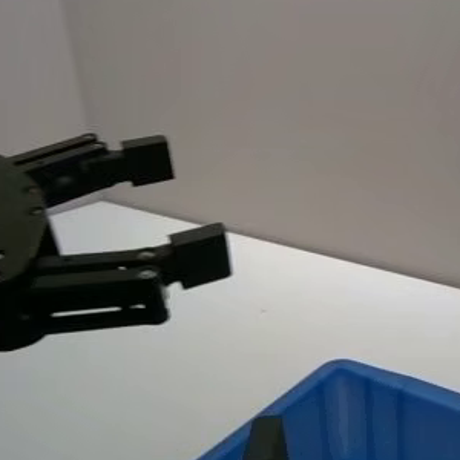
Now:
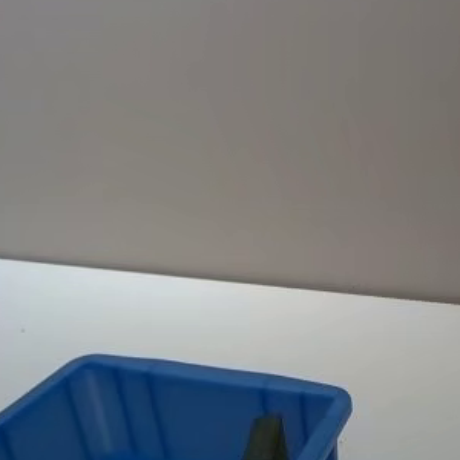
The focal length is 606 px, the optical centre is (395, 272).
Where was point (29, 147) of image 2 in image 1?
[281, 135]
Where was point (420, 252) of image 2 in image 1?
out of view
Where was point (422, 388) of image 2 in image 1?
out of view
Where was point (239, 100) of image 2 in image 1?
out of view
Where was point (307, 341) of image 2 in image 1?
out of view
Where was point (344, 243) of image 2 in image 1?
out of view
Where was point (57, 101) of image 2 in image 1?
[313, 93]
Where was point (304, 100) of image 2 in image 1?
out of view
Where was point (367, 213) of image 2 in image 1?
out of view
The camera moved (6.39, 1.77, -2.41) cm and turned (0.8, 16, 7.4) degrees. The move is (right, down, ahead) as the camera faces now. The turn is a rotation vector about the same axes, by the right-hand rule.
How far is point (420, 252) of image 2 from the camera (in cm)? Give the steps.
In image 1: out of view, so can't triangulate
Depth by eye ~ 58.1 cm
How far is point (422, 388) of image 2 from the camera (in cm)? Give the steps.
In image 1: out of view, so can't triangulate
Depth by eye ~ 46.4 cm
